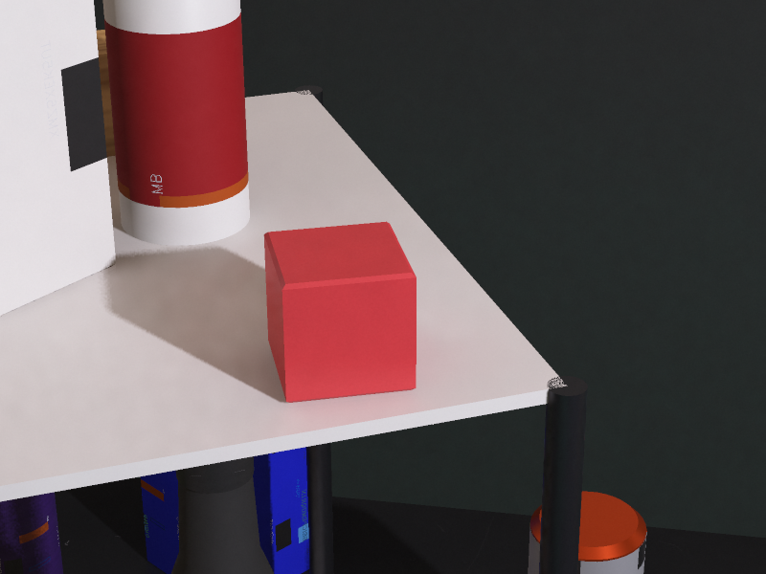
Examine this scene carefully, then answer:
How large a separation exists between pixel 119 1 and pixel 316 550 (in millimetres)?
375

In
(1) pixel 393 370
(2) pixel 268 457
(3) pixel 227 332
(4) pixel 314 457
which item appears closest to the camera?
(1) pixel 393 370

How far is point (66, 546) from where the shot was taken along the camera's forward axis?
981 mm

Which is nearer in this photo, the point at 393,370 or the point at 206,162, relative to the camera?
the point at 393,370

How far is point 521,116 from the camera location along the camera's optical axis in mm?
1237

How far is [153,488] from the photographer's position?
3.068ft

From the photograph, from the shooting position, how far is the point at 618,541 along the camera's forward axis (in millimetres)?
751

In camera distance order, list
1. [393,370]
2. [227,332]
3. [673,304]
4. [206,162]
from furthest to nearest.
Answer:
1. [673,304]
2. [206,162]
3. [227,332]
4. [393,370]

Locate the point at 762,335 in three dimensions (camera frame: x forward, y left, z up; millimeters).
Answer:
(1280, -289, -37)

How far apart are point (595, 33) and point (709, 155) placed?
12.4 centimetres

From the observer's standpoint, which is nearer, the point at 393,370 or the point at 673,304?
the point at 393,370

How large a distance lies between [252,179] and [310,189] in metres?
0.026

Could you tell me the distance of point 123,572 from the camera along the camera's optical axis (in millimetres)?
958

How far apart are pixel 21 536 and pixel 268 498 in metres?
0.133

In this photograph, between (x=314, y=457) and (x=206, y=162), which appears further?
(x=314, y=457)

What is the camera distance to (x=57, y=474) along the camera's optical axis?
1.556 ft

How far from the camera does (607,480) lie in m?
1.362

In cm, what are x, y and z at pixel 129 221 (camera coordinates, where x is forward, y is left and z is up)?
(61.6, 9.3, 2.4)

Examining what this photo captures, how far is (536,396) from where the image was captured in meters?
0.515

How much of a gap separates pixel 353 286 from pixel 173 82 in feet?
0.427

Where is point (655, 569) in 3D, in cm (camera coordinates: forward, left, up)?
(95.8, -15.5, -16.1)

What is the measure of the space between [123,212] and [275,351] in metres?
0.123

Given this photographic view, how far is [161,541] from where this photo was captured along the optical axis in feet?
3.111
